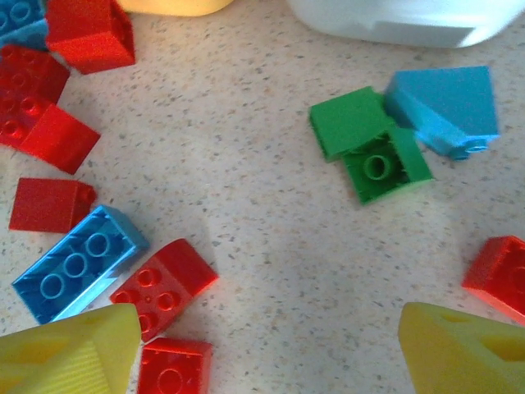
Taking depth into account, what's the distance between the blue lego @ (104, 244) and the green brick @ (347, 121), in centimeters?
Around 15.4 cm, point to point.
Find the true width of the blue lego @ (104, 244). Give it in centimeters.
3.6 cm
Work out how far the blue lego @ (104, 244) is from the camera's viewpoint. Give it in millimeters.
Around 182 mm.
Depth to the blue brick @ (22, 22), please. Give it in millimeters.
I'd estimate 204 mm.
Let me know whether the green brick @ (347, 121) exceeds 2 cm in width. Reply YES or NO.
YES.
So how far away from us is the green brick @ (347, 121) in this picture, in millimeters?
180 mm.
